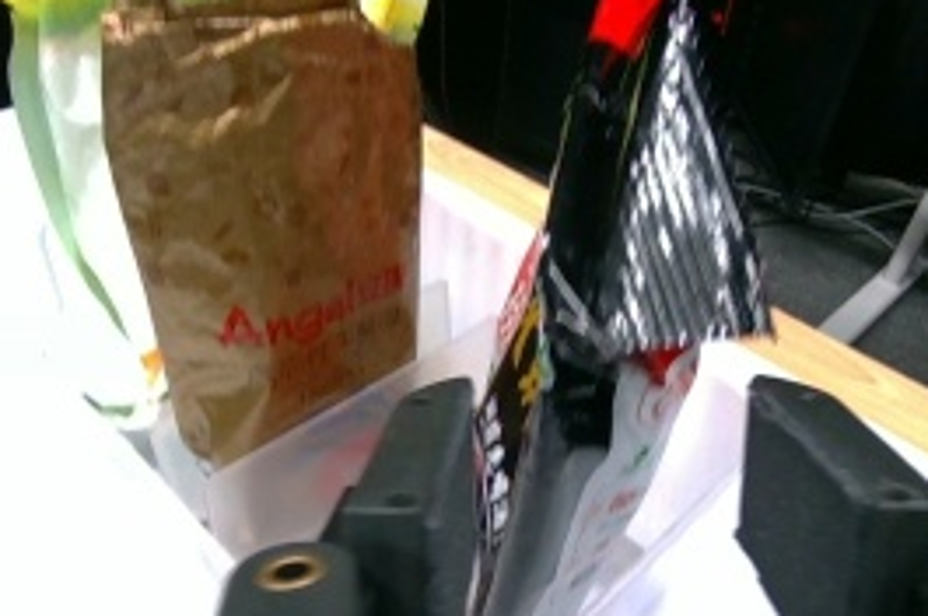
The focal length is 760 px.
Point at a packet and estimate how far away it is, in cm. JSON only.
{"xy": [260, 85], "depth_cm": 18.0}
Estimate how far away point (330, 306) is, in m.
0.22
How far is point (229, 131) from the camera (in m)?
0.18
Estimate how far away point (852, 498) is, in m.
0.07
